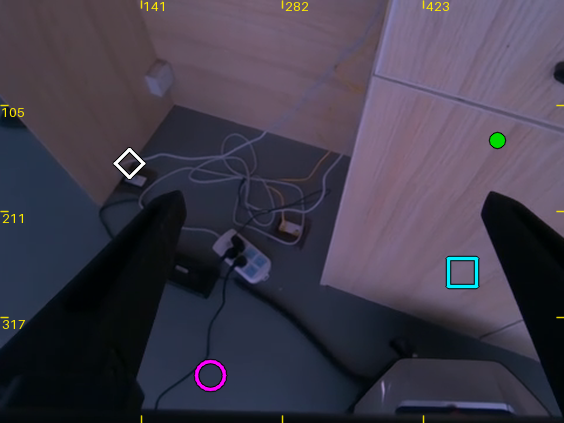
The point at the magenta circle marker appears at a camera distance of 92.5 centimetres.
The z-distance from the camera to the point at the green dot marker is 42.6 centimetres.
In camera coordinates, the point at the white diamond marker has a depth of 117.5 centimetres.
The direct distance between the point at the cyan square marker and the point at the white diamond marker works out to 94.6 centimetres.
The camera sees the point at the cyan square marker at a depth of 69.5 centimetres.
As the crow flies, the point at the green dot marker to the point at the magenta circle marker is 79.7 centimetres.
